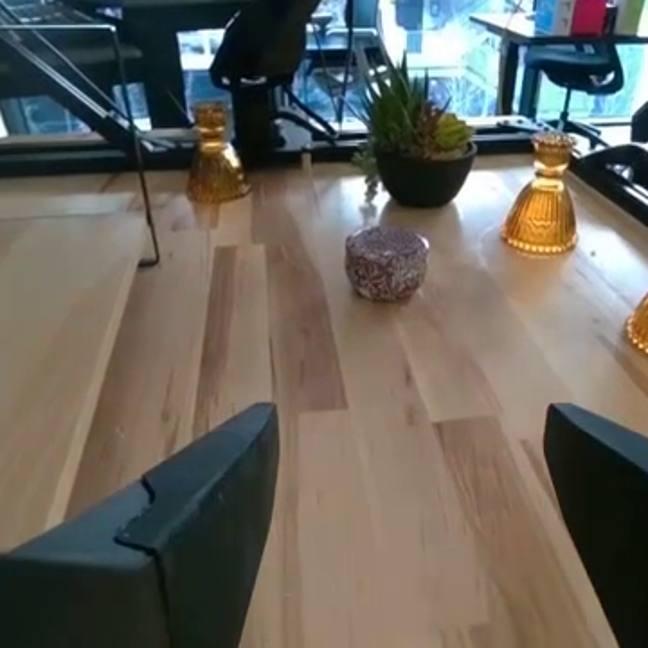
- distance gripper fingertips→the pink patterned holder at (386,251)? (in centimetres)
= 32.4
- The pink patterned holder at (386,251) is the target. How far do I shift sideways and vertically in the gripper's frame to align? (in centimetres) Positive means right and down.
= 0.2, 4.4
